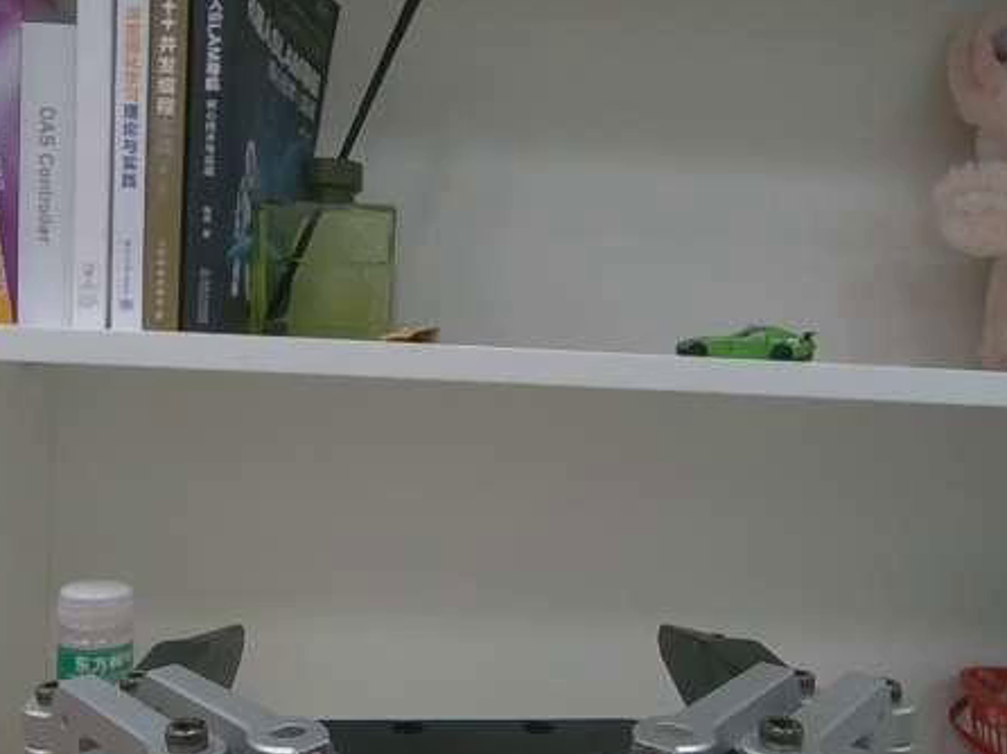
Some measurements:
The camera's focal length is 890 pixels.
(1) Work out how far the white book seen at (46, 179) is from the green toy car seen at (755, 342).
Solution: roughly 16.6 inches
